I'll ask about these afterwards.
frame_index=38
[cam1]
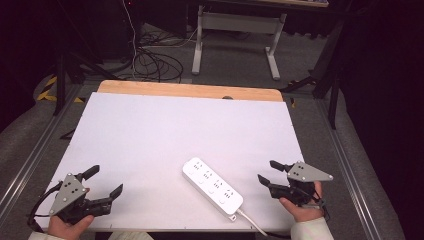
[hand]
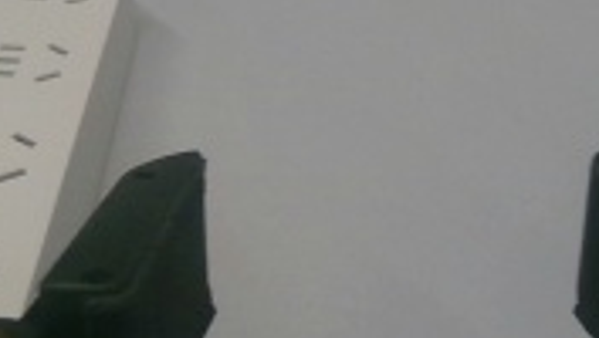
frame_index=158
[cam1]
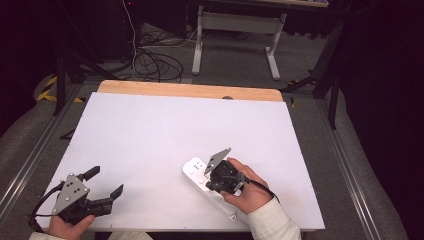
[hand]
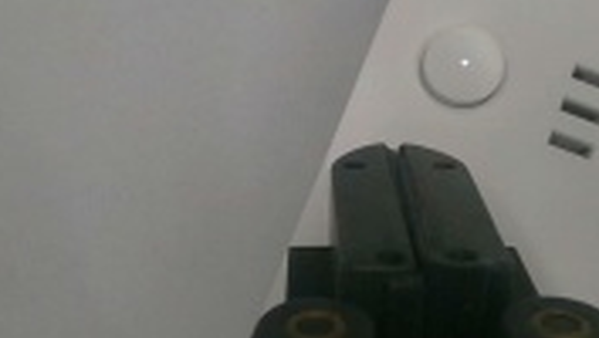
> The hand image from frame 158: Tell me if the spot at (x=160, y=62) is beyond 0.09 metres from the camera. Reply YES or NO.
YES
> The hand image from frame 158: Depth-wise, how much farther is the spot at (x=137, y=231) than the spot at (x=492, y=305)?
That's about 0.086 metres.
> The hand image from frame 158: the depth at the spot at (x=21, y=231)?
I'd estimate 0.160 metres.
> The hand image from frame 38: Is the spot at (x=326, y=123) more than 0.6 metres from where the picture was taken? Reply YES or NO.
NO
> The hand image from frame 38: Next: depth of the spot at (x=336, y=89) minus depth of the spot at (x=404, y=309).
It's 0.068 metres farther away.
